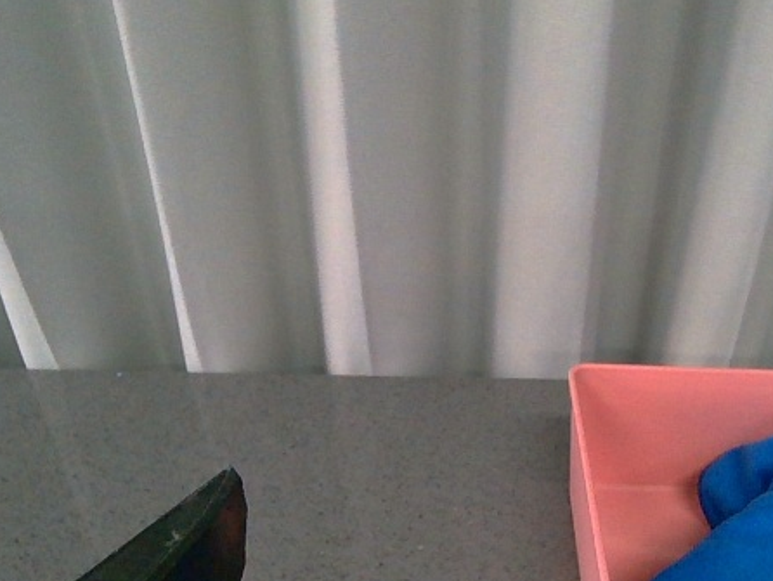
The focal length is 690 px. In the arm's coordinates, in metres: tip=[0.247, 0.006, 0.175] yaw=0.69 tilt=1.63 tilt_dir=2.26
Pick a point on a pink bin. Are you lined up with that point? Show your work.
Pink bin: at (593, 521)
Spot straight below the gripper: below the image
Error right in the image ≈ 0.056 m
Error up in the image ≈ 0.200 m
Image right, in the arm's axes = (cos(yaw), sin(yaw)) = (cos(0.69), sin(0.69)) = (0.771, 0.637)
Image up, in the arm's axes = (-sin(yaw), cos(yaw)) = (-0.637, 0.771)
Move = error right * image right + error up * image up = 0.056 * (0.771, 0.637) + 0.200 * (-0.637, 0.771) = (-0.084, 0.190) m
Target = tip + move = (0.247, 0.006) + (-0.084, 0.190) = (0.163, 0.196) m
Length of the move = sqrt((-0.084)^2 + 0.190^2) = 0.208 m
Lined up (within 0.02 m)? 0.208 >= 0.02, so no
